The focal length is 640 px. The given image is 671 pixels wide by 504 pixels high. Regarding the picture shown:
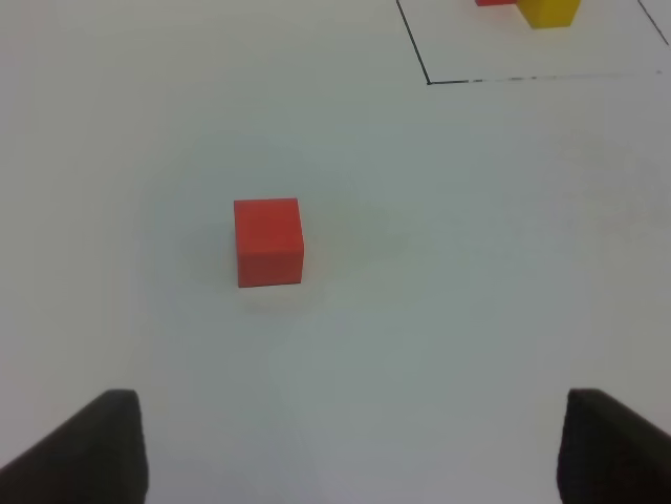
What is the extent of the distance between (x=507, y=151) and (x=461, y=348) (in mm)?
170

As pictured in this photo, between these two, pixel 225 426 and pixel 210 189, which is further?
pixel 210 189

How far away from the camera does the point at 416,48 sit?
531 mm

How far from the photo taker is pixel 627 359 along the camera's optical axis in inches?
14.95

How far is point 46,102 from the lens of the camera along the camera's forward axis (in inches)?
18.27

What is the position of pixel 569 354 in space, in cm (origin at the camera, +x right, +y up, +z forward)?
(13.9, -6.2, 37.9)

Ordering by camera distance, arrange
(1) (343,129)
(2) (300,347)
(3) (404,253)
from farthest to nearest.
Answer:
1. (1) (343,129)
2. (3) (404,253)
3. (2) (300,347)

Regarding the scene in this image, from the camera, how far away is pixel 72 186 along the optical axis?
42.3cm

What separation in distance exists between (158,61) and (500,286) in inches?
12.16

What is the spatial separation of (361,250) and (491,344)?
0.326 feet

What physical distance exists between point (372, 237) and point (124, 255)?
15.7 centimetres

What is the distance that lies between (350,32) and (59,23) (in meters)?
0.235

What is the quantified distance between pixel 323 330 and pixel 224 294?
6.4cm

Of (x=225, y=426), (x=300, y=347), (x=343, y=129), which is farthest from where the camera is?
(x=343, y=129)

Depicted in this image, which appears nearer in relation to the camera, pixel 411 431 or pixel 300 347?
pixel 411 431

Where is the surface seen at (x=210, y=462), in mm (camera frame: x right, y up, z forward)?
(-63, -109, 327)

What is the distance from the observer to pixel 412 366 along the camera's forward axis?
36.7cm

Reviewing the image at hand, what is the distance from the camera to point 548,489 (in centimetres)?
33.1

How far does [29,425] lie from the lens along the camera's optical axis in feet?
1.083

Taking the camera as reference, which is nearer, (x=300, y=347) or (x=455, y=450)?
(x=455, y=450)

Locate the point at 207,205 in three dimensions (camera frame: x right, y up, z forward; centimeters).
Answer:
(-8.4, 2.9, 42.3)

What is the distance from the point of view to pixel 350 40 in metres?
0.531

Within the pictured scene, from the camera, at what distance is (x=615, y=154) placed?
0.478 metres
